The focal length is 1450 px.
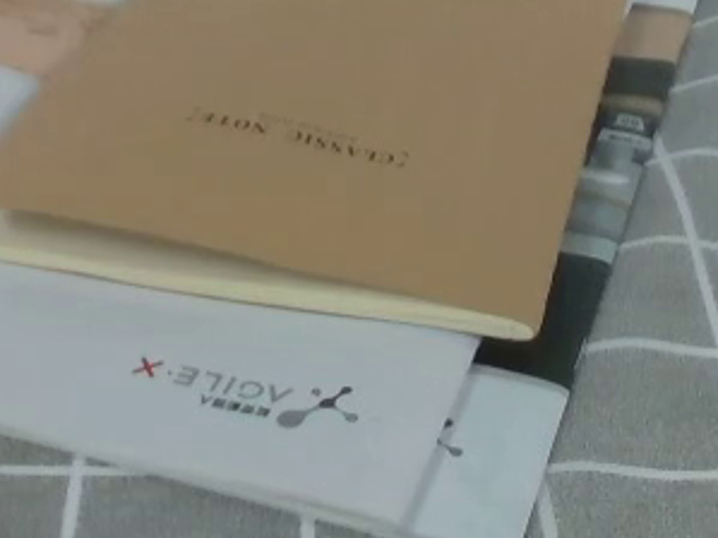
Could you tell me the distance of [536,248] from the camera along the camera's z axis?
340 mm

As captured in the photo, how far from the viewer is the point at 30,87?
15.98 inches

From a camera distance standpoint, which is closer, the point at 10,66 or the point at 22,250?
the point at 22,250

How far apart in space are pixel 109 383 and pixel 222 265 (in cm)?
4.1

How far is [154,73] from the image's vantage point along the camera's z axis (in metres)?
0.395

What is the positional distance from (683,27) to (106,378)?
22.4 cm

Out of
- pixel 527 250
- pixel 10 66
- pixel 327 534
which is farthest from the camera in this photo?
pixel 10 66

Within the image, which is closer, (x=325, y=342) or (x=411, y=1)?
(x=325, y=342)

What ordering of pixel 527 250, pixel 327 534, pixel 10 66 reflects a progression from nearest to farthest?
pixel 327 534, pixel 527 250, pixel 10 66

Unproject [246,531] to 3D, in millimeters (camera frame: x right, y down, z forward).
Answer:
(-22, 52, 285)

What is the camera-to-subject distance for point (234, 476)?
11.46 inches

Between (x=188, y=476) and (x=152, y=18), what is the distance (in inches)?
6.90

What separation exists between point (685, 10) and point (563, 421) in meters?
0.188

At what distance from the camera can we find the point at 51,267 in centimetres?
33.8

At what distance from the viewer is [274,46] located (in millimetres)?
408

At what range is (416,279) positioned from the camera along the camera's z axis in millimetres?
327

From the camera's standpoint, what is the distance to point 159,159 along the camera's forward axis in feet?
1.181

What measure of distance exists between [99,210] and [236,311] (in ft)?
0.137

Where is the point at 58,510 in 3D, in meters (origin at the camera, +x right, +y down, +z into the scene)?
(-0.060, 0.049, 0.287)

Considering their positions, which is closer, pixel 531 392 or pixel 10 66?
pixel 531 392

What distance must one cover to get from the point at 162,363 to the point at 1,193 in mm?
64

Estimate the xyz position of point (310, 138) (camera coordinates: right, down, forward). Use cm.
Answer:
(-1.2, -3.3, 37.1)

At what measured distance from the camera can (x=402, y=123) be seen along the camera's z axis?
1.241 ft
